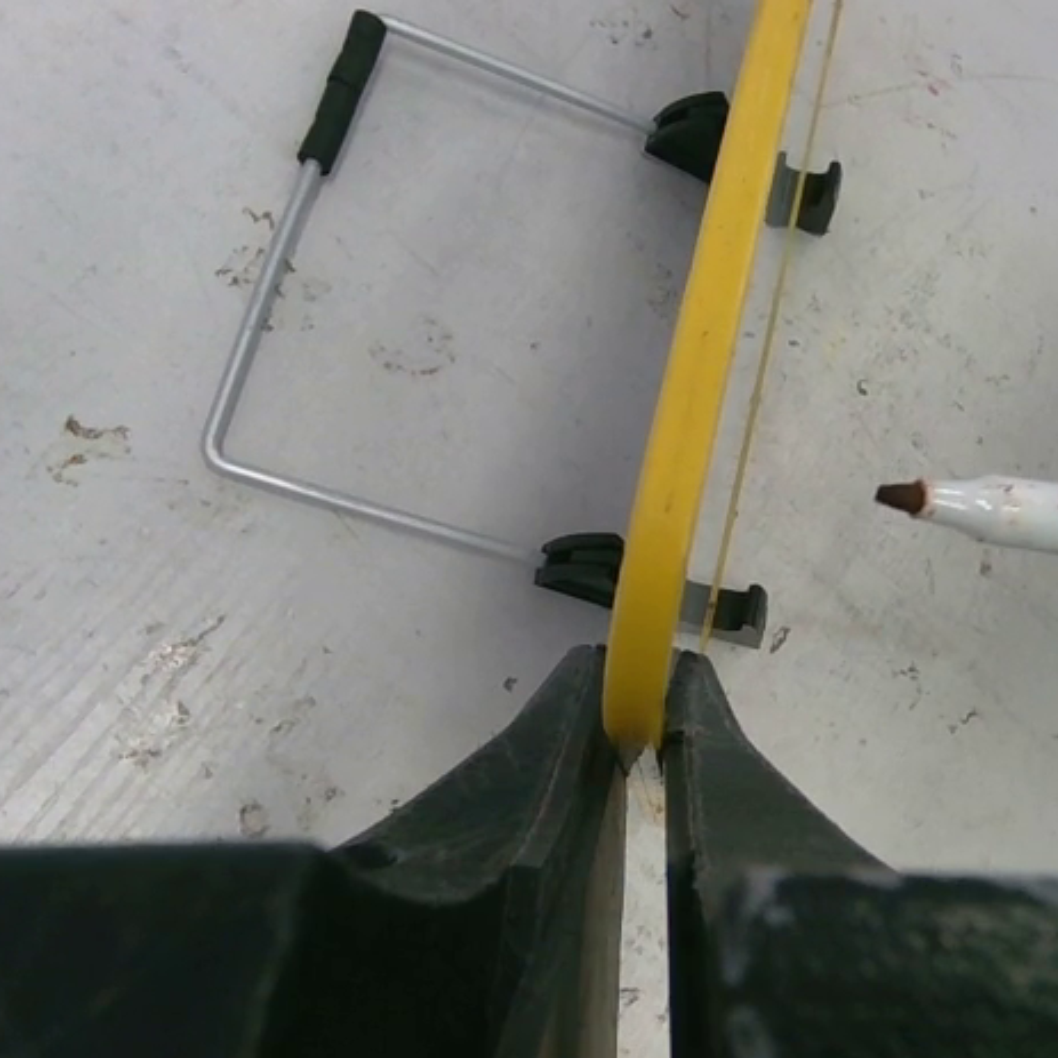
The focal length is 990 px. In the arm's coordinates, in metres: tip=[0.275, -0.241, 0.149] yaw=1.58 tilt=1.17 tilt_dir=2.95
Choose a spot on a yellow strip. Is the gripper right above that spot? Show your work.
Yellow strip: at (670, 490)
Where the gripper would land: (441, 730)
Offset right in the picture ≈ -0.024 m, after correcting for the viewing angle (in raw pixels, the point is right of the landing spot)
Offset up in the picture ≈ 0.007 m
Picture right, in the arm's axes = (cos(yaw), sin(yaw)) = (cos(1.58), sin(1.58)) = (-0.009, 1.000)
Picture up, in the arm's axes = (-sin(yaw), cos(yaw)) = (-1.000, -0.009)
Move = offset right · picture right + offset up · picture up = -0.024 · (-0.009, 1.000) + 0.007 · (-1.000, -0.009) = (-0.007, -0.024) m
Goal = tip + move = (0.275, -0.241) + (-0.007, -0.024) = (0.268, -0.265) m
Length of the move = √((-0.007)² + (-0.024)²) = 0.025 m
Lined up (within 0.02 m)? 0.025 ≥ 0.02, so no
